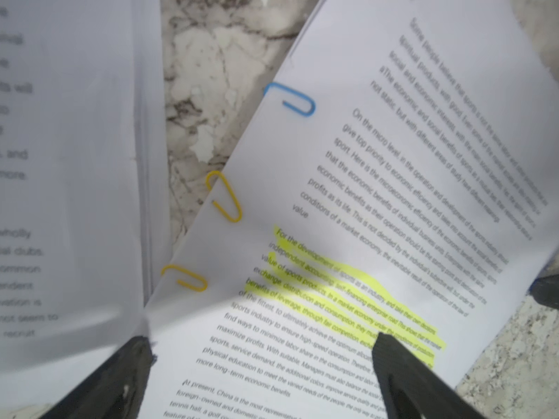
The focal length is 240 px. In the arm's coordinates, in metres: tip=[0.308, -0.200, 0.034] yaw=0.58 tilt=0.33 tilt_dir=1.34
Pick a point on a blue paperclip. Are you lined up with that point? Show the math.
Blue paperclip: at (313, 106)
Where the gripper would land: (246, 315)
Error right in the image ≈ 0.028 m
Error up in the image ≈ 0.088 m
Image right, in the arm's axes = (cos(yaw), sin(yaw)) = (cos(0.58), sin(0.58)) = (0.836, 0.548)
Image up, in the arm's axes = (-sin(yaw), cos(yaw)) = (-0.548, 0.836)
Move = error right * image right + error up * image up = 0.028 * (0.836, 0.548) + 0.088 * (-0.548, 0.836) = (-0.025, 0.089) m
Goal = tip + move = (0.308, -0.200) + (-0.025, 0.089) = (0.283, -0.111) m
Distance to move = sqrt((-0.025)^2 + 0.089^2) = 0.092 m
Lined up (within 0.02 m)? 0.092 >= 0.02, so no
